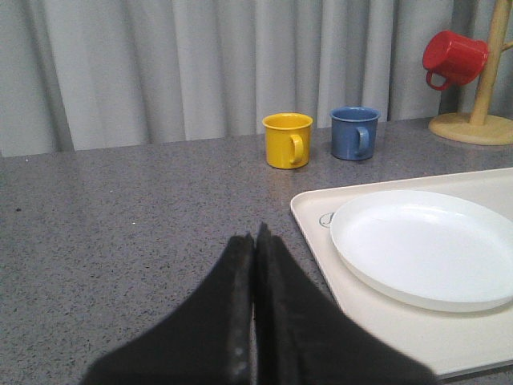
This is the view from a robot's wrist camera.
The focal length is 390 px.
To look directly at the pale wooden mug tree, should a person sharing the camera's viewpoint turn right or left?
right
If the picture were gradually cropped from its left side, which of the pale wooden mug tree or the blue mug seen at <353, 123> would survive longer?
the pale wooden mug tree
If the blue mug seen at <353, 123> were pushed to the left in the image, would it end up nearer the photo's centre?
yes
